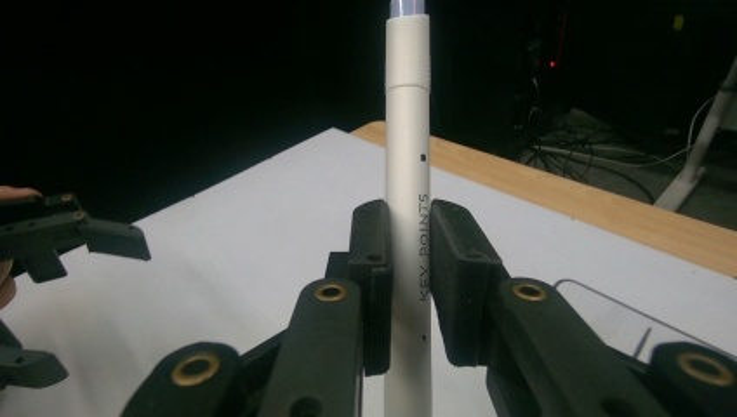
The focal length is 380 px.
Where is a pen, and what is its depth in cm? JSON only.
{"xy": [409, 105], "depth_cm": 9.0}
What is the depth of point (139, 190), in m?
0.793
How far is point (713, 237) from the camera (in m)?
0.373
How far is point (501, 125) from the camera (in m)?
1.607
